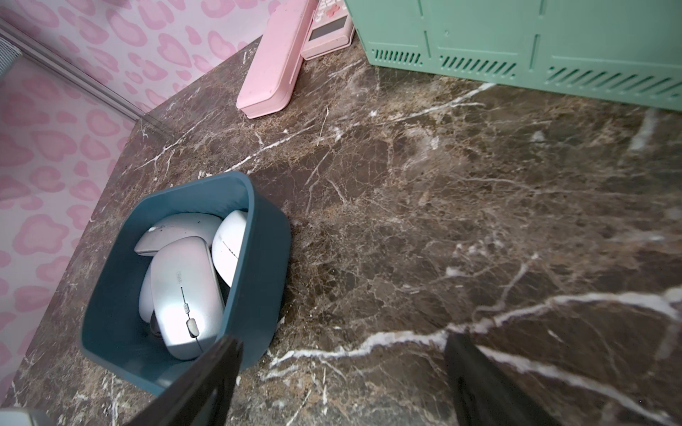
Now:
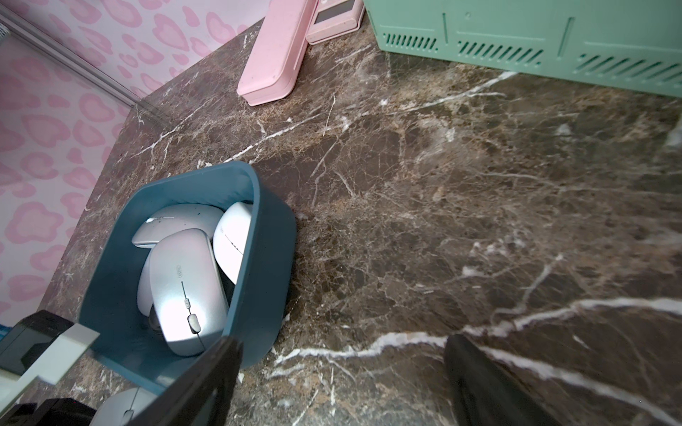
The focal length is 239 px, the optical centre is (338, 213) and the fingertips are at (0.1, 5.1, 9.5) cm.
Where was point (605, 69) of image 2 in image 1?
[572, 80]
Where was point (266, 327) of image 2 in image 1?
[262, 329]
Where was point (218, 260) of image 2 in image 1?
[216, 266]
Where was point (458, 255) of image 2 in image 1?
[441, 256]
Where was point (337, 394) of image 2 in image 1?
[329, 393]
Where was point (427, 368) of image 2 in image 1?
[413, 365]
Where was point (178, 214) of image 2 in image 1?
[179, 223]
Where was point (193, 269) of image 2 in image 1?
[192, 275]
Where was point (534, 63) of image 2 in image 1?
[509, 75]
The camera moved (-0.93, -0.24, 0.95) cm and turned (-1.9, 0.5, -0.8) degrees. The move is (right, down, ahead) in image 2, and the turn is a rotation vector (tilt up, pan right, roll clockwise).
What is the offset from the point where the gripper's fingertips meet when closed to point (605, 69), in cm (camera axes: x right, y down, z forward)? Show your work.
Same point in image 1: (572, 80)
Lens distortion: small
Without the rotation = (572, 80) rotated by (1.9, -0.5, 0.8) degrees = (574, 74)
Shift in x = 574 - 605 = -31 px
Pixels from centre = 574 - 338 = 236 px
Depth = (focal length * move right - pixels from centre * move ahead) / shift = (239 * (-0.93) - 236 * 0.95) / (-31) = (-222.27 - 224.2) / (-31) = -446.47 / (-31) = 14.4 cm
Right of the camera ≈ 16.2 cm
Down from the camera ≈ -8.2 cm
Offset = (right, down, depth) - fingertips = (16.2, -8.2, 14.4) - (0.1, 5.1, 9.5) = (16.1, -13.3, 4.9) cm
Would closing now pinch that exact spot? no
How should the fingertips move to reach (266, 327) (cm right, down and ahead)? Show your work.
Same point in image 1: (262, 329)
Lens distortion: small
Without the rotation = (262, 329) rotated by (1.9, -0.5, 0.8) degrees = (259, 319)
Shift in y = 319 - 327 = -8 px, too small to triangulate
Depth by eye ≈ 18.5 cm
Right of the camera ≈ -5.5 cm
Down from the camera ≈ 8.2 cm
Offset = (right, down, depth) - fingertips = (-5.5, 8.2, 18.5) - (0.1, 5.1, 9.5) = (-5.6, 3.1, 9.0) cm
Would closing now pinch that exact spot? no
